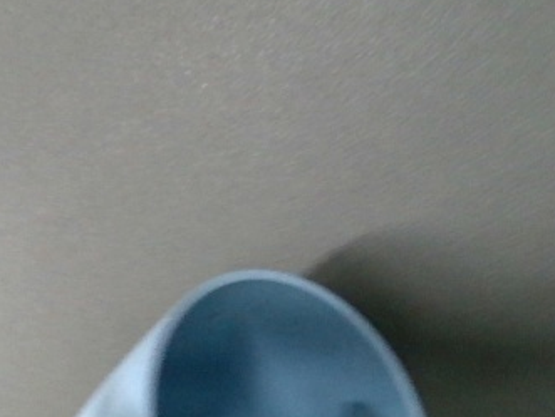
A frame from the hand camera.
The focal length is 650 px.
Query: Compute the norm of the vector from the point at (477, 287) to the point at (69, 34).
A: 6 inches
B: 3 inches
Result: A
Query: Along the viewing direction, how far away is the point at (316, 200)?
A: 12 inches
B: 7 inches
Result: B
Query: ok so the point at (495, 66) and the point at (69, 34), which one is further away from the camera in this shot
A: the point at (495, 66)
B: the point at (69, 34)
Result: B
